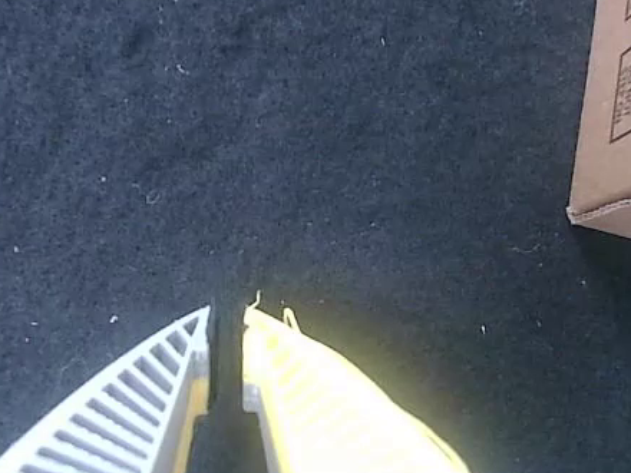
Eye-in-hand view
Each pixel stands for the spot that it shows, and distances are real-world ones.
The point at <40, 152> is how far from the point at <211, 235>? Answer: 5.4 centimeters
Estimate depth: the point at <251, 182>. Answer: 17.9 centimeters
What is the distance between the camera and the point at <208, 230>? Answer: 17.6 centimeters
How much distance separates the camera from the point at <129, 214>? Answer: 17.7 centimeters
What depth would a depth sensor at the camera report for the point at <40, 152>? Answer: 17.9 centimeters
